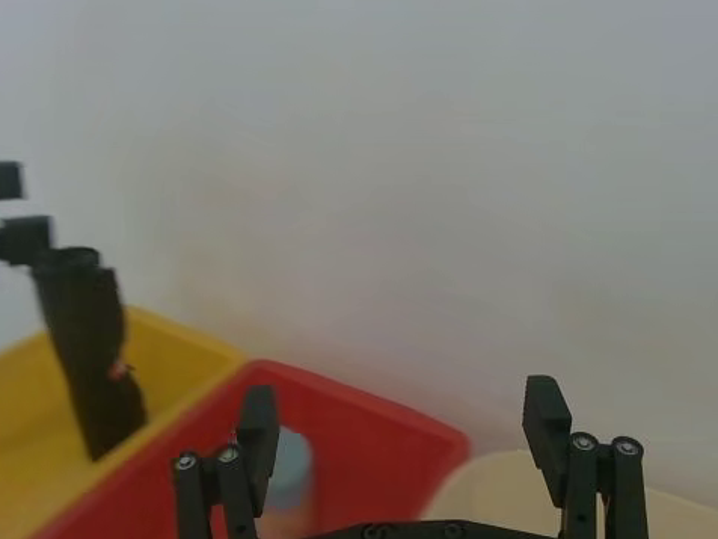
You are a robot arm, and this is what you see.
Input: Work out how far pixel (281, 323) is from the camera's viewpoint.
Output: approx. 52.5 cm
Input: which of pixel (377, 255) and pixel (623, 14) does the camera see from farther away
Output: pixel (377, 255)
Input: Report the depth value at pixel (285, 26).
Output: approx. 39.4 cm
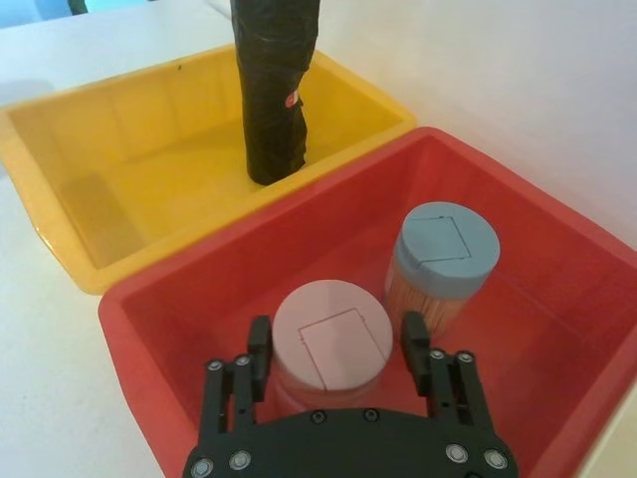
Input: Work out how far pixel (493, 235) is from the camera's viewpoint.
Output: approx. 19.9 cm
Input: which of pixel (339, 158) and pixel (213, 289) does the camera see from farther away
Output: pixel (339, 158)
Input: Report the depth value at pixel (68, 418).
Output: approx. 21.4 cm
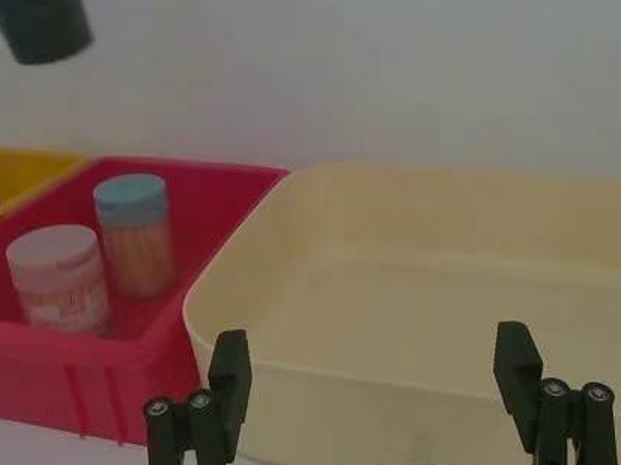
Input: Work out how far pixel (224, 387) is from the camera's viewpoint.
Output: approx. 15.7 cm
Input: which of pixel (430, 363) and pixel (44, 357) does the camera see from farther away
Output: pixel (430, 363)
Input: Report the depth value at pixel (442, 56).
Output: approx. 45.7 cm
